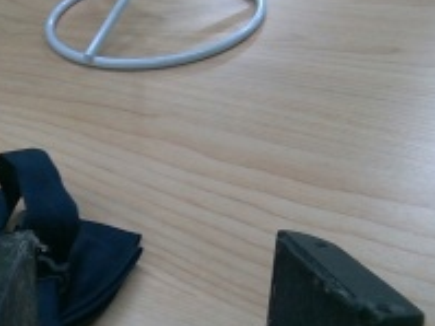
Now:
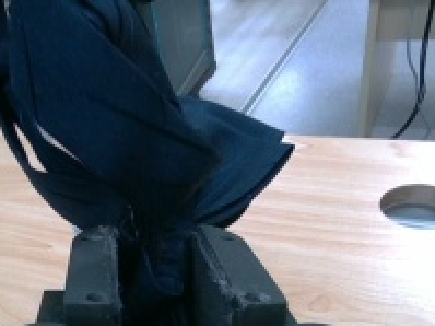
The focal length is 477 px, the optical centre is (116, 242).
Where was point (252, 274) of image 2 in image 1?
on the gripper
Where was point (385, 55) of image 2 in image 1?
out of view
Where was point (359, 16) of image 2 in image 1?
out of view
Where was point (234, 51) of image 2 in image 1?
out of view
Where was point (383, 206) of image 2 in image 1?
out of view
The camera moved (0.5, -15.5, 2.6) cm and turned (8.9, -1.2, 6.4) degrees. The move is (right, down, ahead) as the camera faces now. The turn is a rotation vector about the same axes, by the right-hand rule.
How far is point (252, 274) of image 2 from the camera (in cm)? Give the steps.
Same point in image 1: it moves with the camera, so can't triangulate
Depth by eye: about 8.2 cm
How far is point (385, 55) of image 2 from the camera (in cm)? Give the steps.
Same point in image 1: out of view, so can't triangulate
Depth by eye: about 138.6 cm
